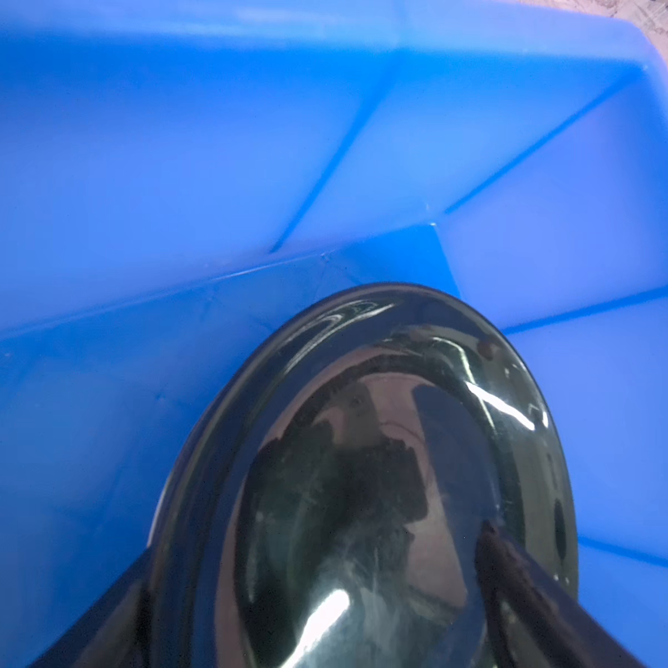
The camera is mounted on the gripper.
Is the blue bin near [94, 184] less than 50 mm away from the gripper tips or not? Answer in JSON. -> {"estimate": false}
